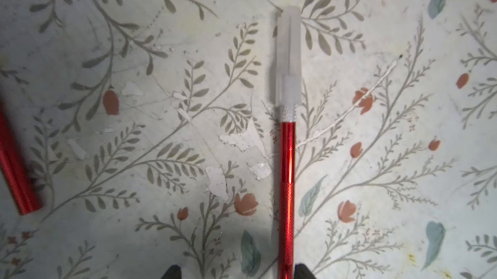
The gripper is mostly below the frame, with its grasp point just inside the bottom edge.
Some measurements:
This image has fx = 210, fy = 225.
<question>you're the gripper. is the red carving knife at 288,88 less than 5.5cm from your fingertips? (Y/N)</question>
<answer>N</answer>
